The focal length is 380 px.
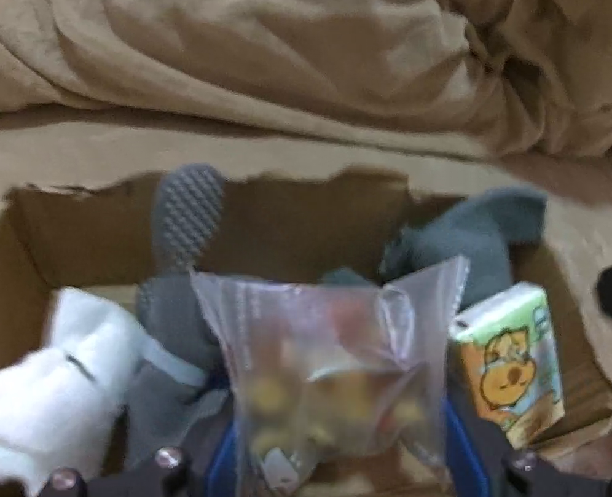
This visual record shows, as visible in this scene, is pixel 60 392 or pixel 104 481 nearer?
pixel 104 481

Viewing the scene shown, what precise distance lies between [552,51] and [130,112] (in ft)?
1.336

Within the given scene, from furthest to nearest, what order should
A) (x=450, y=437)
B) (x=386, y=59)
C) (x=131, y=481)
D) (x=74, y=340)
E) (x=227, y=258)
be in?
(x=386, y=59) > (x=227, y=258) > (x=74, y=340) > (x=450, y=437) > (x=131, y=481)

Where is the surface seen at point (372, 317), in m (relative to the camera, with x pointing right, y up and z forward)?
(0.018, -0.019, 0.100)

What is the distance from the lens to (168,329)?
0.395 ft

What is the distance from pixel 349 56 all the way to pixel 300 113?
6.2 cm

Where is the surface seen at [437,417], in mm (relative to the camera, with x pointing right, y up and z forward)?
(36, -46, 91)

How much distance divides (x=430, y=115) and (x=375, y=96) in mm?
61

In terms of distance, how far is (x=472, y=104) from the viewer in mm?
325

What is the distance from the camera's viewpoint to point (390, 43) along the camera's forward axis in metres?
0.262

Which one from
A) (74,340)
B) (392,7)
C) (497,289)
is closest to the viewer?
(74,340)

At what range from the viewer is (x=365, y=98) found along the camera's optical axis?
0.975 feet

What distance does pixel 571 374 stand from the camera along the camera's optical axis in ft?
0.446

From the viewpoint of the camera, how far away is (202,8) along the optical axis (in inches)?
9.34

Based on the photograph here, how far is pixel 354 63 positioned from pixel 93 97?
0.221 meters

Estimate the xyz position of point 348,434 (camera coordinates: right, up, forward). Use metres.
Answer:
(0.011, -0.049, 0.092)

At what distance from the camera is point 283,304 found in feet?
0.329

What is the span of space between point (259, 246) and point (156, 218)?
6.1cm

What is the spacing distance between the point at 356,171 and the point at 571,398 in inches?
5.68

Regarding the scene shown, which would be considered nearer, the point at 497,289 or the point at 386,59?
the point at 497,289

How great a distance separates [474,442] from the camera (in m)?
0.073

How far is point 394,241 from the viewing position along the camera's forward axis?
0.180 metres

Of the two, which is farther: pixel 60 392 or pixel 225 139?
pixel 225 139
